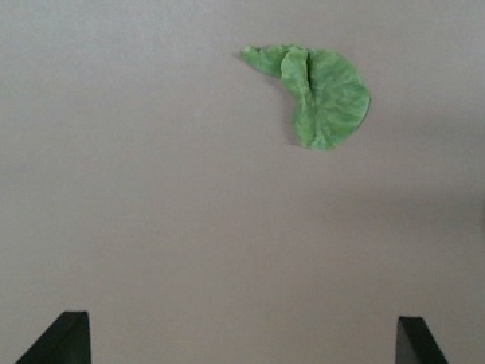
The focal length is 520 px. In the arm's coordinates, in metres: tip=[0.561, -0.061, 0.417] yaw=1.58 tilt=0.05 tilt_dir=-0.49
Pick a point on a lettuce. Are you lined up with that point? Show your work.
Lettuce: at (316, 94)
Where the gripper would land: (276, 151)
Offset right in the image ≈ 0.045 m
Offset up in the image ≈ 0.063 m
Image right, in the arm's axes = (cos(yaw), sin(yaw)) = (cos(1.58), sin(1.58)) = (-0.009, 1.000)
Image up, in the arm's axes = (-sin(yaw), cos(yaw)) = (-1.000, -0.009)
Move = offset right × image right + offset up × image up = 0.045 × (-0.009, 1.000) + 0.063 × (-1.000, -0.009) = (-0.063, 0.044) m
Goal = tip + move = (0.561, -0.061) + (-0.063, 0.044) = (0.498, -0.017) m
Distance to move = √((-0.063)² + 0.044²) = 0.077 m
Lined up (within 0.02 m)? 0.077 ≥ 0.02, so no
